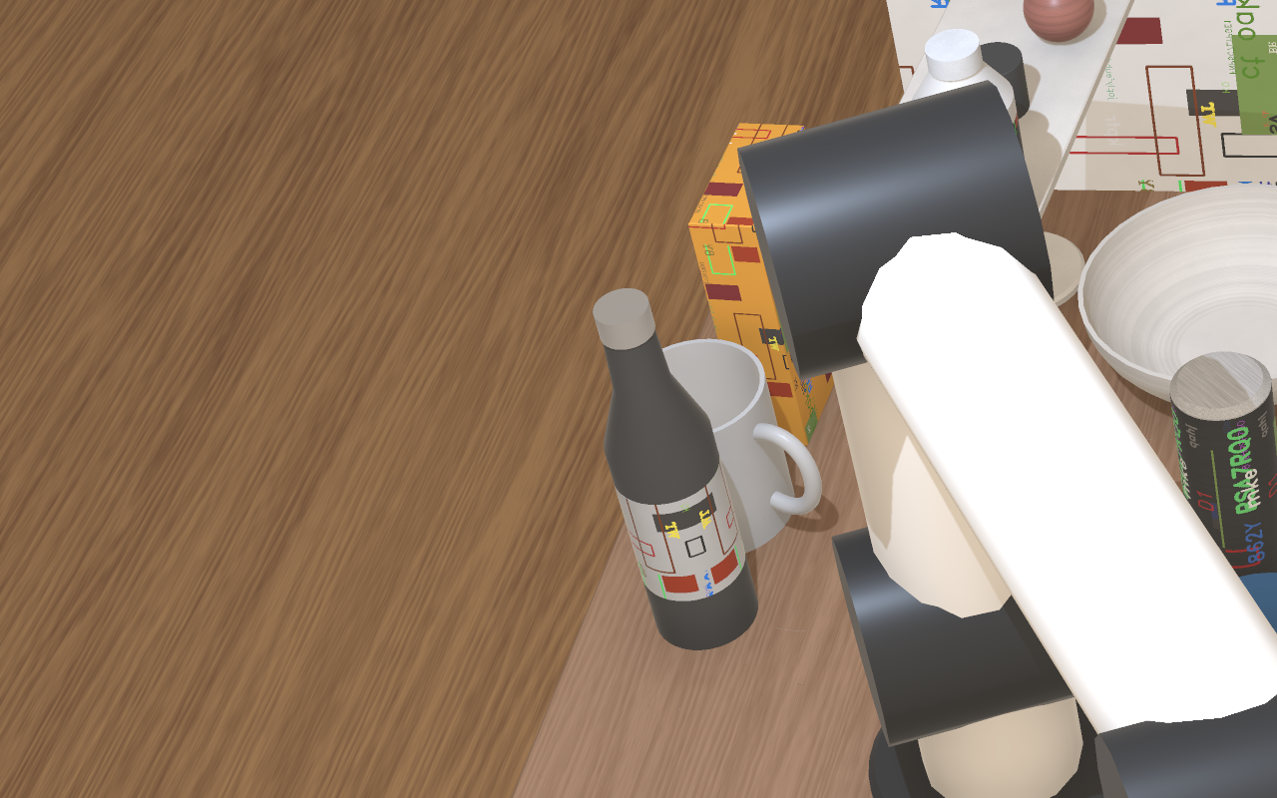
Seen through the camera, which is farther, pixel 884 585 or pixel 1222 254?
pixel 1222 254

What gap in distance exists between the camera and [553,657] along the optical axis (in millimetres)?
2742

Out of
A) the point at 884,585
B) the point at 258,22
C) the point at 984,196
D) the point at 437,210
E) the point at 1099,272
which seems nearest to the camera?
the point at 984,196

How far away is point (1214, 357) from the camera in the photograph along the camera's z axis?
1.624m

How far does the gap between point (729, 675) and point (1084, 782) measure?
24.0cm

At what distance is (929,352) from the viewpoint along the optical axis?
4.263 ft

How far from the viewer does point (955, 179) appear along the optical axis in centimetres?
132.2

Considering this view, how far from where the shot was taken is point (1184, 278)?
1861 millimetres

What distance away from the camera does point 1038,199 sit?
1.748 m

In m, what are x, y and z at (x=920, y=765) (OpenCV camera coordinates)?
(0.146, 0.190, 1.587)

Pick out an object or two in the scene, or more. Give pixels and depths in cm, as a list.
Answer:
- can [1229,454]: 160.9 cm

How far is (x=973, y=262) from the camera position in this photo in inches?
51.65

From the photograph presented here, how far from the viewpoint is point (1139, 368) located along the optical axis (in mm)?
1747

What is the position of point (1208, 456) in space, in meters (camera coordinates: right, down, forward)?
(0.301, 0.030, 1.614)

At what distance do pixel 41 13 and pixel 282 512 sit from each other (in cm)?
106.8

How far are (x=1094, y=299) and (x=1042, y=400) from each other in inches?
22.32

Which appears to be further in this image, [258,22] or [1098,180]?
[258,22]

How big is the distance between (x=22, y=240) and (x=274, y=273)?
336mm
